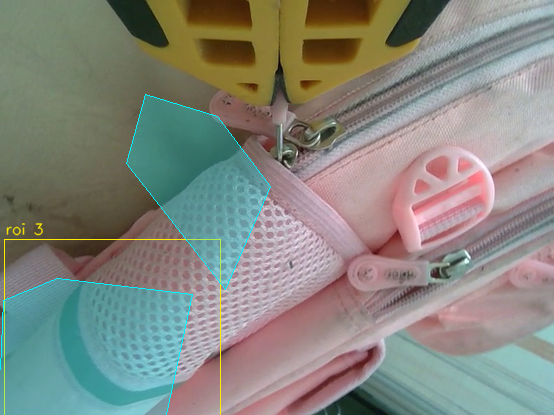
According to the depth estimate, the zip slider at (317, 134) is 10.7 centimeters from the camera.
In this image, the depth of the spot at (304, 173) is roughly 11.2 centimeters.
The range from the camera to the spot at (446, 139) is 11.5 centimeters.
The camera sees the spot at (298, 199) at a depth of 11.1 centimeters.
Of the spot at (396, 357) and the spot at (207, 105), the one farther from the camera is the spot at (396, 357).
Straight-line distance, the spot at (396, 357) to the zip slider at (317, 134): 82.5 centimeters.
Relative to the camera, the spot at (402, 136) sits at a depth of 11.2 centimeters.
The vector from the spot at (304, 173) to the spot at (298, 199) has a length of 0.9 centimeters.
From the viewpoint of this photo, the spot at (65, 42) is 15.3 centimeters away.
